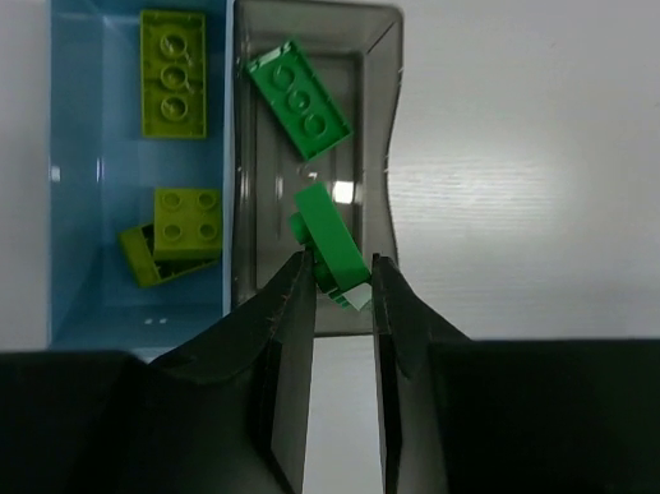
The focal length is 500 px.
Say which is more distant from the camera: the light blue bin at (82, 87) or the dark smoky grey bin at (383, 87). Tell me briefly. Answer: That's the dark smoky grey bin.
Judging by the image, how wide do you think the tilted green lego is? (Unit: centimetres) Tell me briefly. Answer: Best guess: 1.3 cm.
From this vantage point, how far off is the tilted green lego? (Unit: centimetres) Tell me briefly. Answer: I'd say 14.2 cm.
The tilted green lego — how long is it? (Unit: centimetres) Tell me briefly. Answer: 3.9 cm, roughly.
